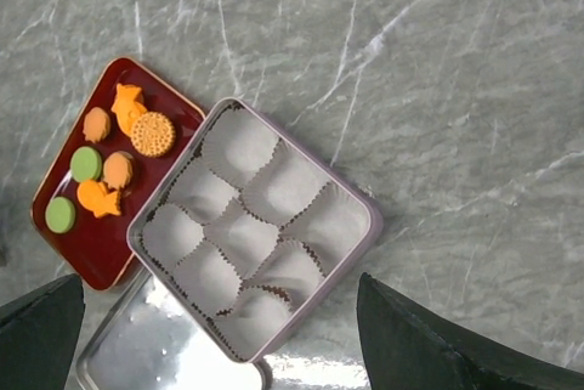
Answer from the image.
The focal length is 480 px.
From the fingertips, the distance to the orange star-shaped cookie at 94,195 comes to 43.6cm.
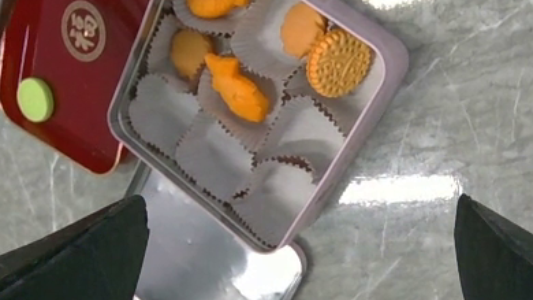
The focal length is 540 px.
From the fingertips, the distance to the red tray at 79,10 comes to 43.3cm.
